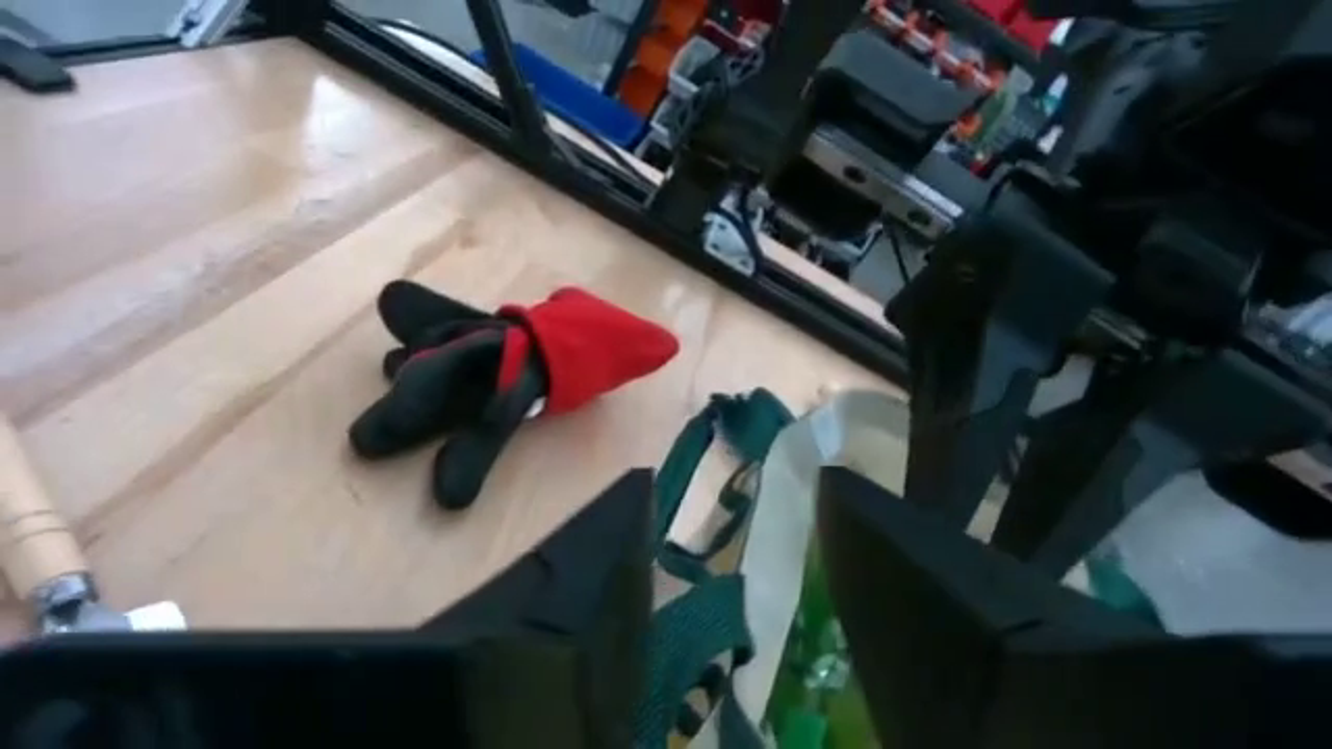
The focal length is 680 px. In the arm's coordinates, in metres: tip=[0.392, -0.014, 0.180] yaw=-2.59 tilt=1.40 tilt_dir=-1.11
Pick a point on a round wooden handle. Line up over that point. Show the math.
Round wooden handle: pixel (38, 548)
Where the gripper would land: below the picture
Offset right in the picture ~ -0.144 m
Offset up in the picture ~ 0.064 m
Picture right, in the arm's axes = (cos(yaw), sin(yaw)) = (cos(-2.59), sin(-2.59)) = (-0.852, -0.524)
Picture up, in the arm's axes = (-sin(yaw), cos(yaw)) = (0.524, -0.852)
Move = offset right * picture right + offset up * picture up = -0.144 * (-0.852, -0.524) + 0.064 * (0.524, -0.852) = (0.156, 0.021) m
Goal = tip + move = (0.392, -0.014) + (0.156, 0.021) = (0.548, 0.007) m
Length of the move = sqrt(0.156**2 + 0.021**2) = 0.157 m
Lined up already (within 0.02 m)? 0.157 >= 0.02, so no
